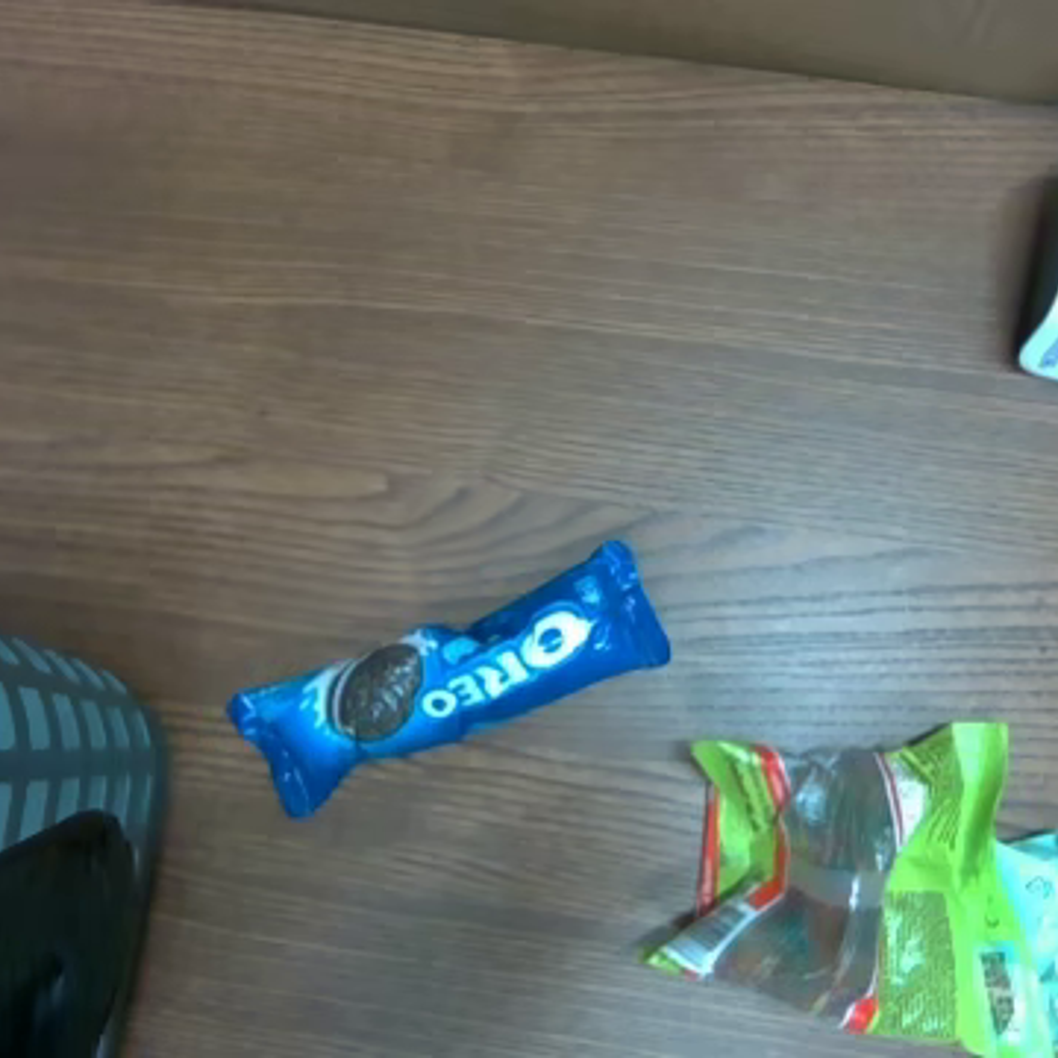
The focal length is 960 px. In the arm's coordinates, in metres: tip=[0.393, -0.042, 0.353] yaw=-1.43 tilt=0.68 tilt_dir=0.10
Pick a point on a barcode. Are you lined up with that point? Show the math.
Barcode: at (695, 950)
Spot straight below the gripper: (591, 772)
Gap right in the picture ~ 0.044 m
Gap up in the picture ~ -0.071 m
Picture right, in the arm's axes = (cos(yaw), sin(yaw)) = (cos(-1.43), sin(-1.43)) = (0.140, -0.990)
Picture up, in the arm's axes = (-sin(yaw), cos(yaw)) = (0.990, 0.140)
Move = gap right * picture right + gap up * picture up = 0.044 * (0.140, -0.990) + (-0.071) * (0.990, 0.140) = (-0.064, -0.053) m
New position = tip + move = (0.393, -0.042) + (-0.064, -0.053) = (0.329, -0.095) m
Distance to move = sqrt((-0.064)**2 + (-0.053)**2) = 0.083 m
Lined up (within 0.02 m)? 0.083 >= 0.02, so no
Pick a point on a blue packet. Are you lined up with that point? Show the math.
Blue packet: at (448, 680)
Spot straight below the gripper: (591, 772)
Gap right in the picture ~ -0.064 m
Gap up in the picture ~ 0.039 m
Picture right, in the arm's axes = (cos(yaw), sin(yaw)) = (cos(-1.43), sin(-1.43)) = (0.140, -0.990)
Picture up, in the arm's axes = (-sin(yaw), cos(yaw)) = (0.990, 0.140)
Move = gap right * picture right + gap up * picture up = -0.064 * (0.140, -0.990) + 0.039 * (0.990, 0.140) = (0.030, 0.069) m
New position = tip + move = (0.393, -0.042) + (0.030, 0.069) = (0.423, 0.027) m
Distance to move = sqrt(0.030**2 + 0.069**2) = 0.075 m
Lined up (within 0.02 m)? 0.075 >= 0.02, so no
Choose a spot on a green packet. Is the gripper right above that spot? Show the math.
Green packet: at (865, 891)
Spot straight below the gripper: (591, 772)
Gap right in the picture ~ 0.111 m
Gap up in the picture ~ -0.044 m
Picture right, in the arm's axes = (cos(yaw), sin(yaw)) = (cos(-1.43), sin(-1.43)) = (0.140, -0.990)
Picture up, in the arm's axes = (-sin(yaw), cos(yaw)) = (0.990, 0.140)
Move = gap right * picture right + gap up * picture up = 0.111 * (0.140, -0.990) + (-0.044) * (0.990, 0.140) = (-0.028, -0.116) m
New position = tip + move = (0.393, -0.042) + (-0.028, -0.116) = (0.365, -0.158) m
Distance to move = sqrt((-0.028)**2 + (-0.116)**2) = 0.119 m
Lined up (within 0.02 m)? 0.119 >= 0.02, so no
